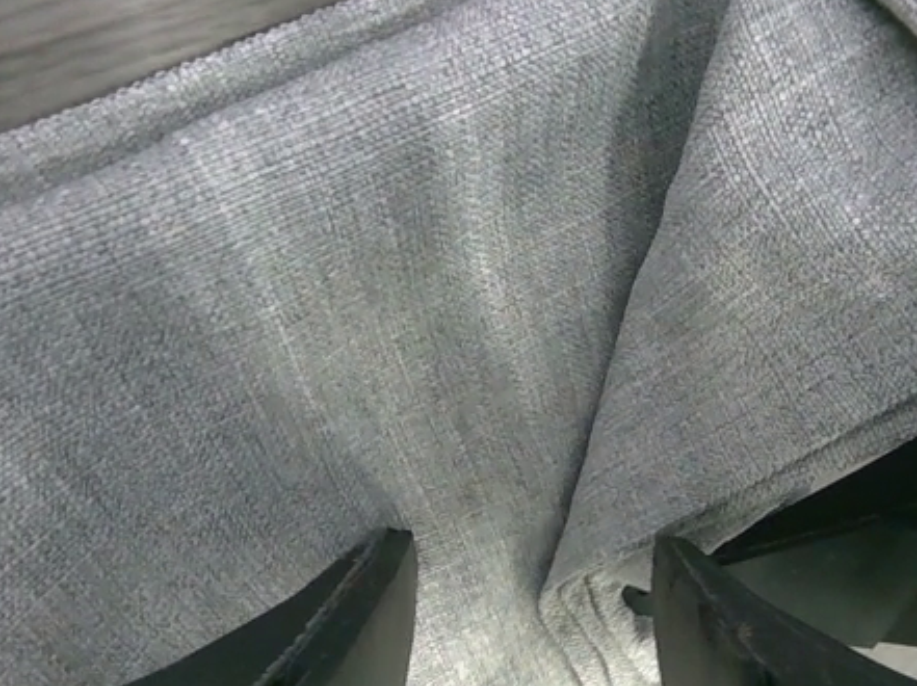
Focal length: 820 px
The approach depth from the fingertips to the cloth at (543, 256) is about 38 mm.
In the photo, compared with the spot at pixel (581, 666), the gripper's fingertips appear higher.
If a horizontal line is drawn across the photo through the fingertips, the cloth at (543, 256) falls above it.
